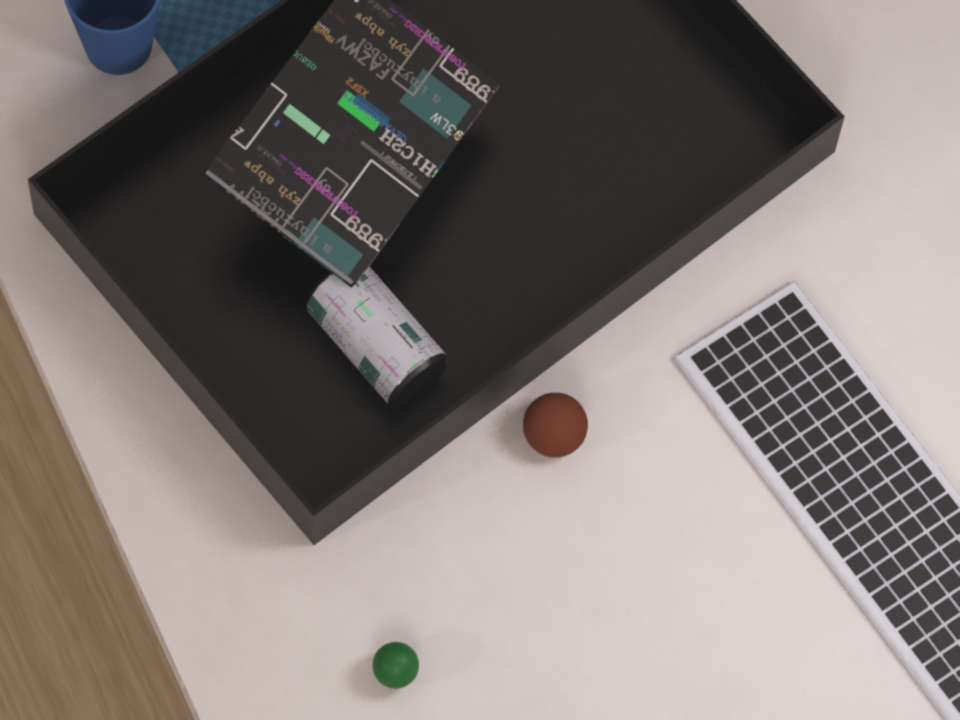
viewer distance to point <238, 368> (meters): 3.44
estimated depth of point <805, 324> (meters): 3.46
distance point <359, 115> to the cup near <115, 32> (meters): 0.23
